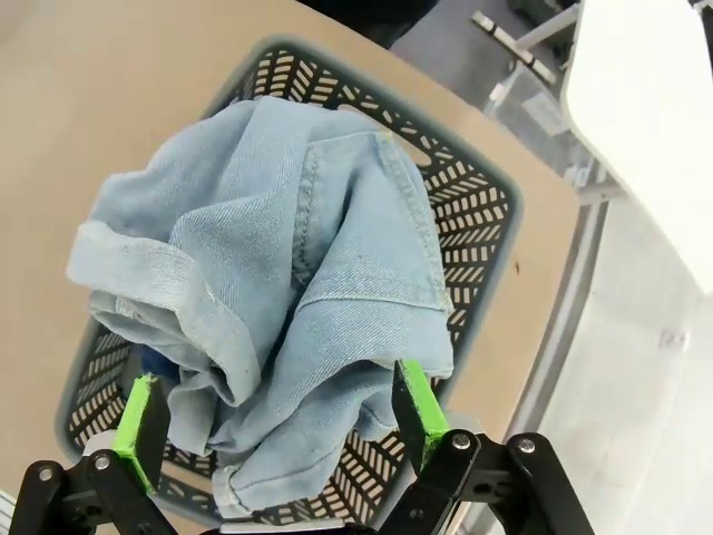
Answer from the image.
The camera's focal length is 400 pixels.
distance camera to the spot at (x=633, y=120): 21.9 in
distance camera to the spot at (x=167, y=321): 5.7 in
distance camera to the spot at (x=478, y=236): 12.3 in
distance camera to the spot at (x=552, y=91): 63.5 in
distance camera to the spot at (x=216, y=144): 7.0 in
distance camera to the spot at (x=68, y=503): 2.8 in
